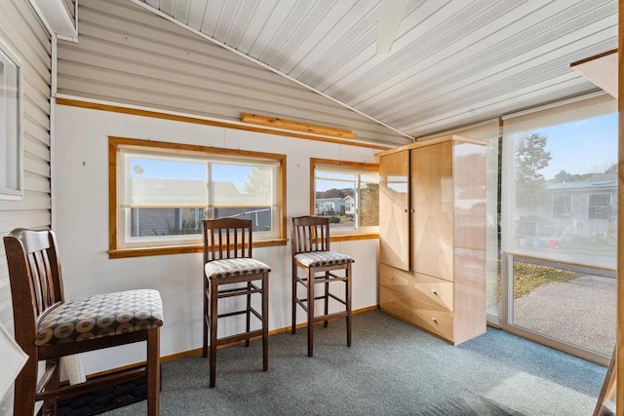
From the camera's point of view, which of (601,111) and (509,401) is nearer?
(509,401)

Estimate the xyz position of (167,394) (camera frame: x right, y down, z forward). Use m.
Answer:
(-1.03, 1.32, 1.94)

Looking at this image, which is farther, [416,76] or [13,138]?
[416,76]

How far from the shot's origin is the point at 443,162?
2.69 metres

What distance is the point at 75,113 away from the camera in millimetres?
2062

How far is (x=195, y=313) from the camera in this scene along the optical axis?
97.7 inches

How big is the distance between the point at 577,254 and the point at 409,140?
7.27ft

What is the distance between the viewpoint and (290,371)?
220cm

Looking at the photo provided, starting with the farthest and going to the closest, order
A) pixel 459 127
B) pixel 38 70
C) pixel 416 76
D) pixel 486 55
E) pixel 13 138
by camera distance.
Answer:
pixel 459 127
pixel 416 76
pixel 486 55
pixel 38 70
pixel 13 138

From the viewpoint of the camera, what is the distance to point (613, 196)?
2.23m

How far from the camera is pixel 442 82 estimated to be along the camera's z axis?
2.56m

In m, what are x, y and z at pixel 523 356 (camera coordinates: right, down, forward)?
(1.89, 1.33, 2.45)

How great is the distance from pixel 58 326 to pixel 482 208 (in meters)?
3.34

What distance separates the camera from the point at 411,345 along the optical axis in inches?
104

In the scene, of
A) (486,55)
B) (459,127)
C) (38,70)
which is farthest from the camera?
(459,127)

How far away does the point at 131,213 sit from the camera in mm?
2314

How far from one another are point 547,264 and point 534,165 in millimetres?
972

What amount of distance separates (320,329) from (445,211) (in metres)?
1.79

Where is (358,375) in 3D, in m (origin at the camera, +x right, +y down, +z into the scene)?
(0.36, 1.32, 2.15)

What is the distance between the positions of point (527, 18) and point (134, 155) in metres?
3.03

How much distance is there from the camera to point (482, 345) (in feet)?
8.66

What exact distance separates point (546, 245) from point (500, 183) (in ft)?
2.38
